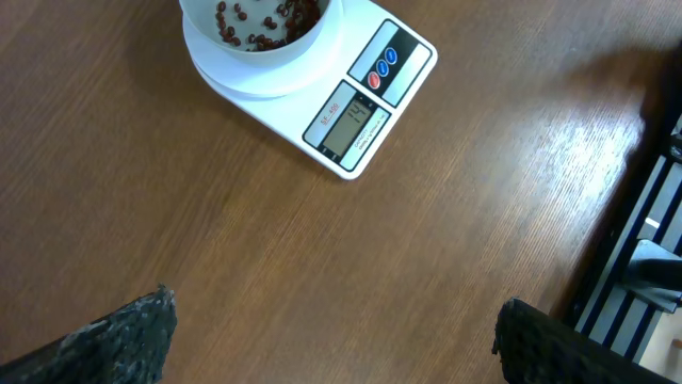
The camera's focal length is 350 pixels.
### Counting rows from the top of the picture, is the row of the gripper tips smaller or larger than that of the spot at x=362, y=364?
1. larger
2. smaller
2

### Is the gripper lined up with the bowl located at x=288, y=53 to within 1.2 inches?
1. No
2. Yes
1

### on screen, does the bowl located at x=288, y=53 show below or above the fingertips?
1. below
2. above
2

